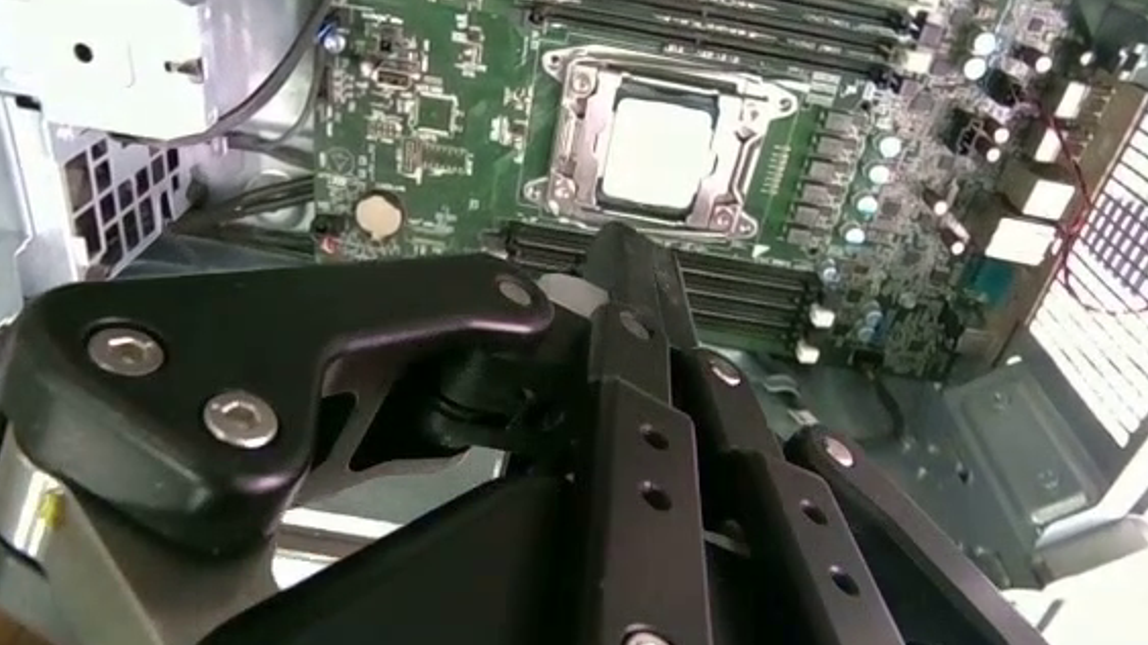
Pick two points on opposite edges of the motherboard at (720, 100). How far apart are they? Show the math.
Real size ≈ 30.2 cm
Opposite edges: (326, 89), (1090, 112)
Size in the image = √((1090 - 326)² + (112 - 89)²) = 764 px
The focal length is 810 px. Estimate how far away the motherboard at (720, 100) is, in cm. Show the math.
Depth = focal length · real size / size in the image = 810 · 30.2 / 764 = 32.0 cm
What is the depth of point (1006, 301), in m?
0.35
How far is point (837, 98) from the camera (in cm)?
32.4
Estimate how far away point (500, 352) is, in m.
0.11
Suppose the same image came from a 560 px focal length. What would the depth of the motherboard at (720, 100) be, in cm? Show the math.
Depth = focal length · real size / size in the image = 560 · 30.2 / 764 = 22.1 cm
